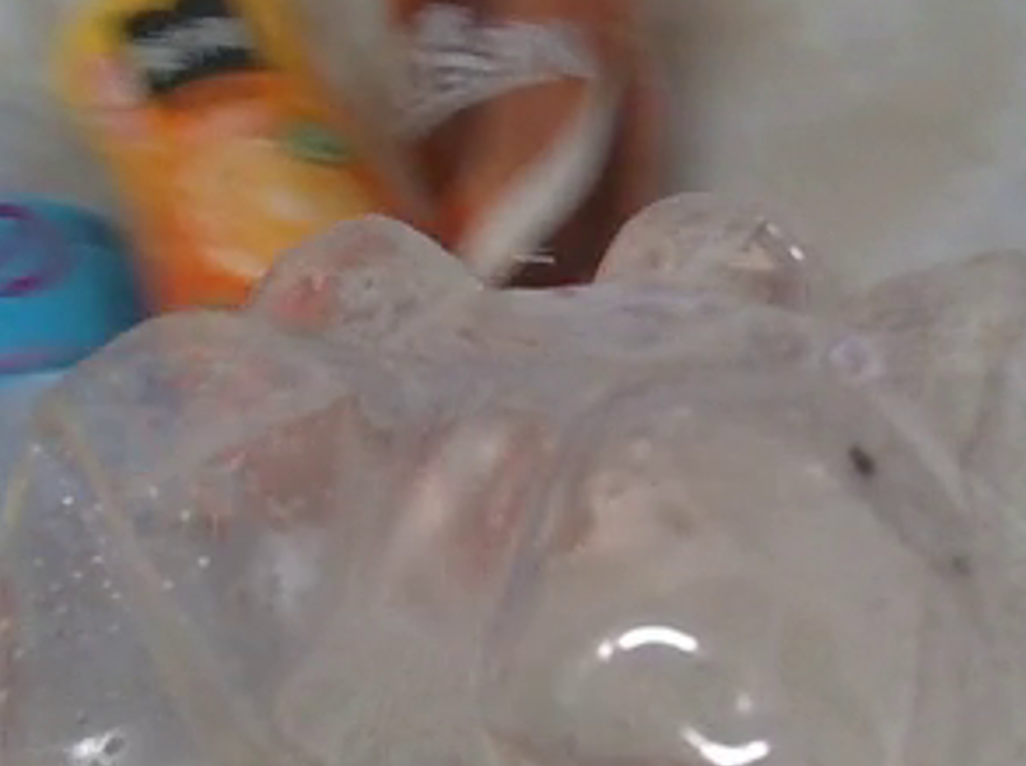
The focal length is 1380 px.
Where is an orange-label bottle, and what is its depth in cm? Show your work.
Position in the image: (229, 148)
Edge pixels: (112, 170), (316, 70)
Size in pixels = sqrt((316 - 112)**2 + (170 - 70)**2) = 227 px
Physical size ~ 5.1 cm
Depth = focal length * physical size / size in pixels = 1380 * 5.1 / 227 = 31.0 cm
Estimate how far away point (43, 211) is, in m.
0.312
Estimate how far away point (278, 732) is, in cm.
7.0
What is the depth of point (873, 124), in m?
0.311
